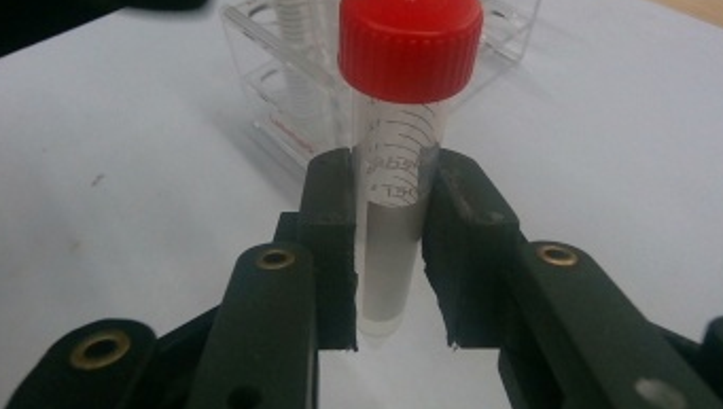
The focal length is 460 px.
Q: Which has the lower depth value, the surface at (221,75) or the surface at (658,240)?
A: Closer: the surface at (658,240)
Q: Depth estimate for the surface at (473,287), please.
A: Maybe 7.9 centimetres.
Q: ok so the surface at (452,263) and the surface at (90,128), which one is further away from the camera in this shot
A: My answer is the surface at (90,128).
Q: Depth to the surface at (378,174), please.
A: 8.1 centimetres or so.
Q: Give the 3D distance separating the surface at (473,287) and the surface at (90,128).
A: About 26.8 centimetres.
